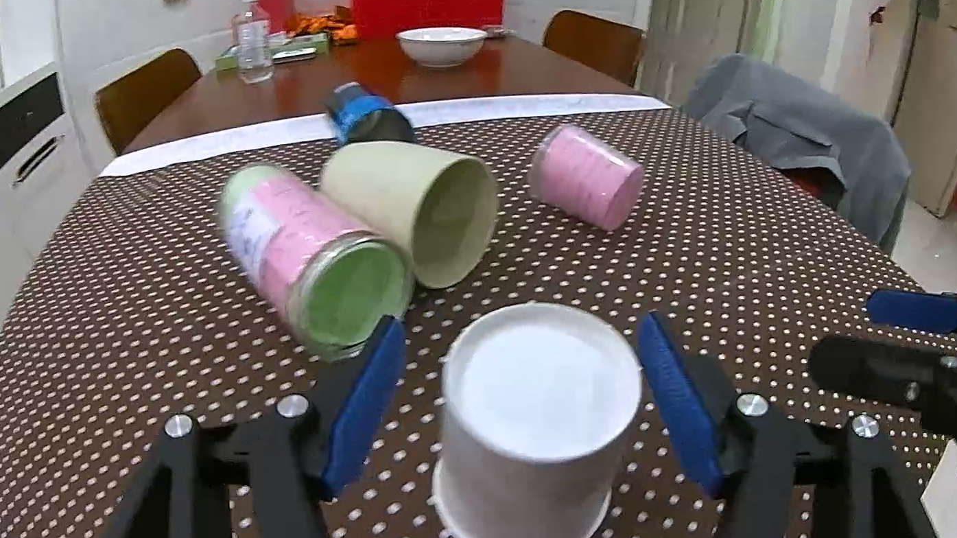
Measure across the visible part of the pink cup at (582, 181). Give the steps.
Physical span ≈ 6.0 cm
Opposite edges: (567, 213), (603, 141)
Span in pixels = √((603 - 567)² + (213 - 141)²) = 80 px
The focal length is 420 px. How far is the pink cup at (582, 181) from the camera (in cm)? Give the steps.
Depth = focal length · physical span / span in pixels = 420 · 6.0 / 80 = 31.5 cm
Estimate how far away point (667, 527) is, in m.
0.13
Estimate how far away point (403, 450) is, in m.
0.16
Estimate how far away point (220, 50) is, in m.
0.97
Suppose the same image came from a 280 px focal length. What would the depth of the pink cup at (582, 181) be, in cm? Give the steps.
Depth = focal length · physical span / span in pixels = 280 · 6.0 / 80 = 21.0 cm
